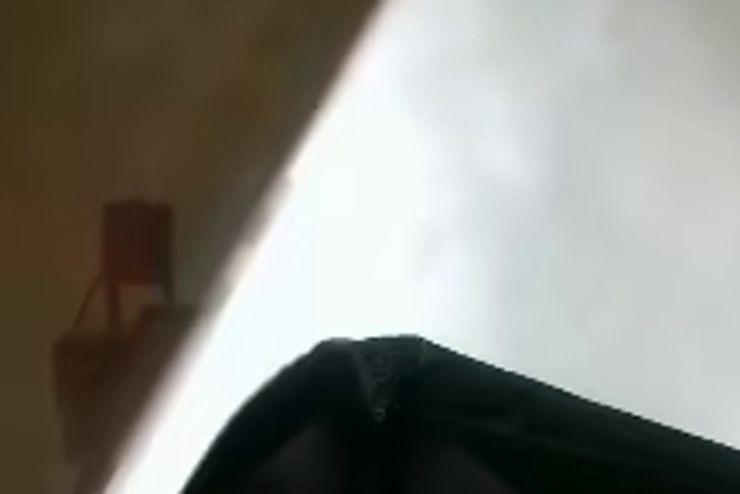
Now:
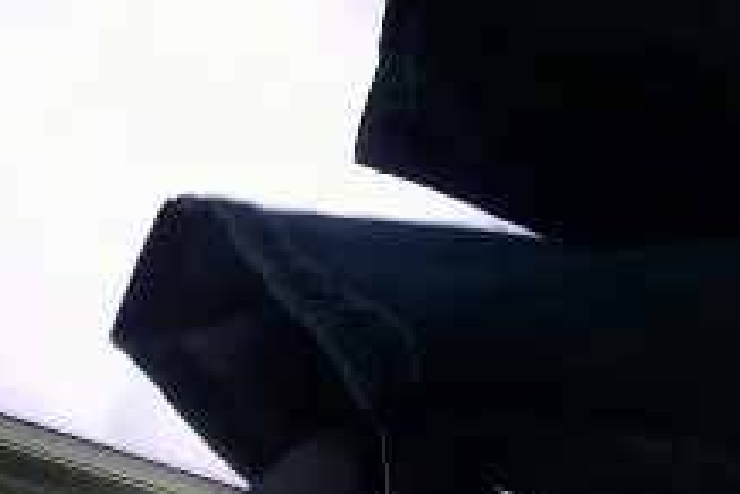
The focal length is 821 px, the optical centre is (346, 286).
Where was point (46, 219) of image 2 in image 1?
out of view
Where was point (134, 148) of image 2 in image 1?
out of view
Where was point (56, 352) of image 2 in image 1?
out of view
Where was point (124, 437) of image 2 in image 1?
out of view
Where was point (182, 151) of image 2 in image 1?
out of view
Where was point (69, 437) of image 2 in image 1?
out of view
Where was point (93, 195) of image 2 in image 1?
out of view
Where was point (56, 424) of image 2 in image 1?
out of view
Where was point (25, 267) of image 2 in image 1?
out of view
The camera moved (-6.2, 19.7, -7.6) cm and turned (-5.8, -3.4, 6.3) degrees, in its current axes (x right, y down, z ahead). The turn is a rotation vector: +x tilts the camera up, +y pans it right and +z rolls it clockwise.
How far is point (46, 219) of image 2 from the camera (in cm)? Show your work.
In image 1: out of view, so can't triangulate
Depth by eye ≈ 36.8 cm
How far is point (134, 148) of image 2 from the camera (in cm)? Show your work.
In image 1: out of view, so can't triangulate
Depth by eye ≈ 36.5 cm
